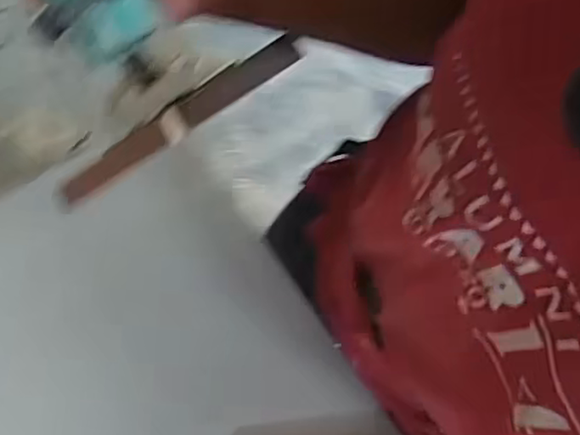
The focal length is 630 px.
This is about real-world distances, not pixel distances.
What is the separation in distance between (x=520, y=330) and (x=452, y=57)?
12.9cm

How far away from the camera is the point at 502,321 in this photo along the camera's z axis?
1.078ft

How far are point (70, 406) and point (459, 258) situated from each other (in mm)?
549

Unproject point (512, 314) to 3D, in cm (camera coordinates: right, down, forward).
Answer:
(9.9, 4.1, 32.0)

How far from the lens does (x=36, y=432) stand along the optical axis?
715mm

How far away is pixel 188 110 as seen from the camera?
1.374 ft

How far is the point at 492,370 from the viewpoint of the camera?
0.35m

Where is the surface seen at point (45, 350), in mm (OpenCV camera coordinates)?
(-284, 151, 724)

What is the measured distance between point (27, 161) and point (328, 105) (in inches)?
30.78

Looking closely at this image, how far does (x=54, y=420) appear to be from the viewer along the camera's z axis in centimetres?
72.1

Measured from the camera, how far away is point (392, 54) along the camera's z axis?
492 millimetres

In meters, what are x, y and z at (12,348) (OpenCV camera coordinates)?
(-0.320, 0.149, 0.714)

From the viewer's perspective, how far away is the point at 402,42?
19.08 inches

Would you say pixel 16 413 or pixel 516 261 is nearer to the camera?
pixel 516 261

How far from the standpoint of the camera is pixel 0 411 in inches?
27.88

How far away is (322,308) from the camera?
2.135 feet

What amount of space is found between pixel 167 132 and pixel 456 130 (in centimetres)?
20.1

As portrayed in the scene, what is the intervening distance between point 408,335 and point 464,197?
15.2 cm

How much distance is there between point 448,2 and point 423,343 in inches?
9.57
